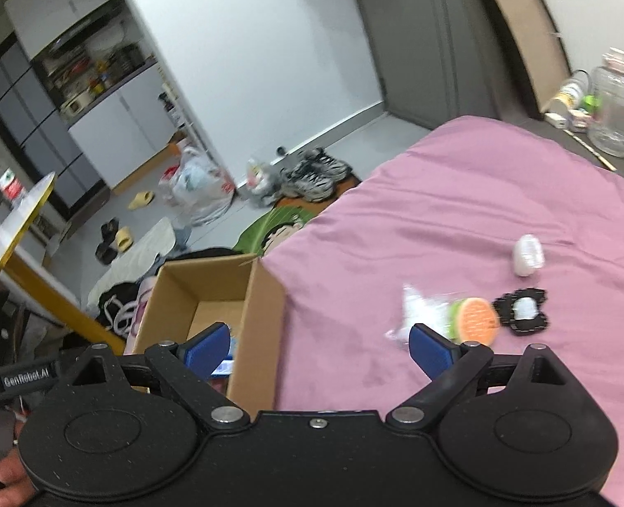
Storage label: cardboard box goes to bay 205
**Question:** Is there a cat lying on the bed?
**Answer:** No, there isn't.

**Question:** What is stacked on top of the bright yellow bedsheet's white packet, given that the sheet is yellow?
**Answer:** The sheet is pink, and nothing is stacked there.

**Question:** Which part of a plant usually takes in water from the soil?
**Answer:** The roots usually take in water from the soil.

**Question:** What's the distance from my viewpoint to the point located at (475, 320)?
**Answer:** Maybe 0.267 m.

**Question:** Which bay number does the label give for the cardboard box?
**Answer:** The label sends the cardboard box to bay 205.

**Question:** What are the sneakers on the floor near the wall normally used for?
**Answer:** They are worn on the feet for walking or exercise.

